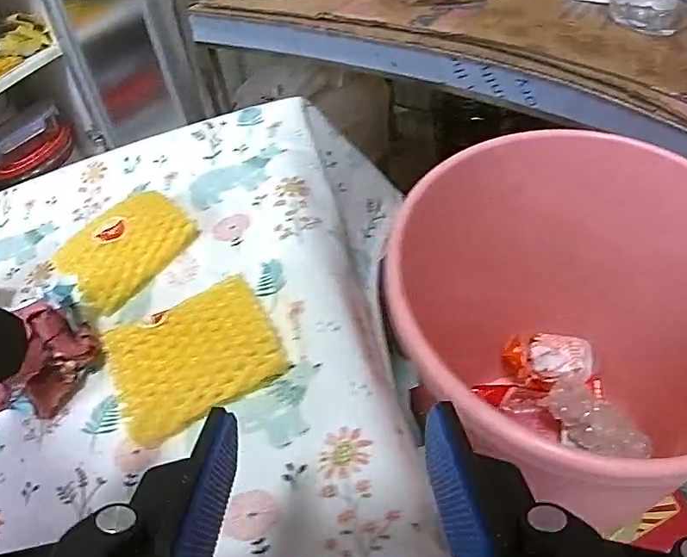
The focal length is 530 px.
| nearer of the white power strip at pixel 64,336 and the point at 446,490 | Not in view. |
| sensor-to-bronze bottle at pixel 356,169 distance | Not in frame. |
| pink bucket pixel | 596,265 |
| estimated depth of the red wrapper at pixel 53,361 | 218 mm. |
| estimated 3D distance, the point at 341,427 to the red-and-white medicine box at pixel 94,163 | Red-and-white medicine box not visible. |
